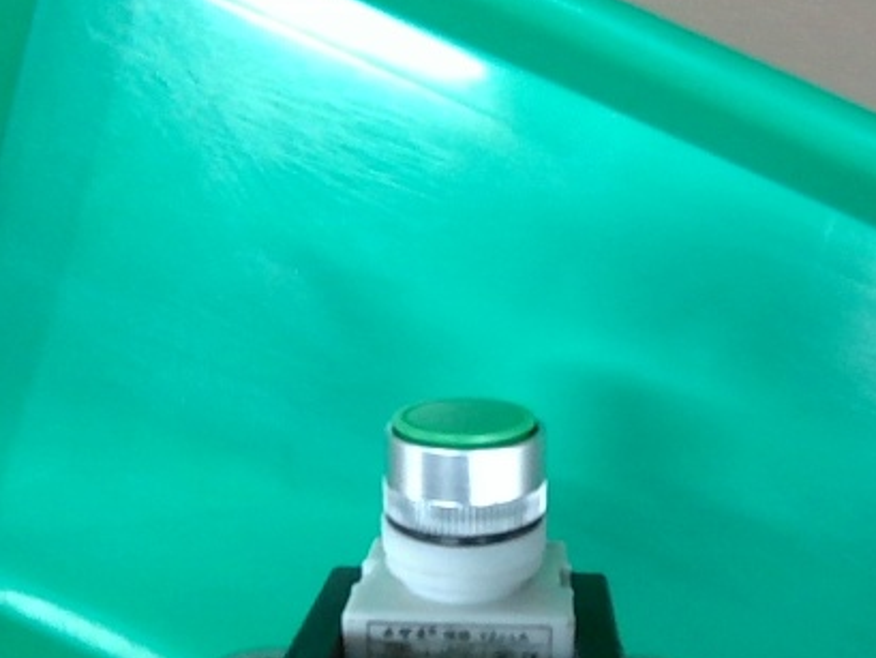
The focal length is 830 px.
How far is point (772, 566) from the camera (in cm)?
22.9
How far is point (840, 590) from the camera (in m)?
0.230
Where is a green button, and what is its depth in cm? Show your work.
Position in the image: (442, 423)
Opposite edges: (393, 424), (536, 424)
Apparent span = 536 - 393 = 143 px
Actual span ≈ 2.4 cm
Depth = focal length * actual span / apparent span = 830 * 2.4 / 143 = 13.9 cm
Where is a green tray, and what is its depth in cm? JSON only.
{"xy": [243, 161], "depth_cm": 21.7}
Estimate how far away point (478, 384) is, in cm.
22.5
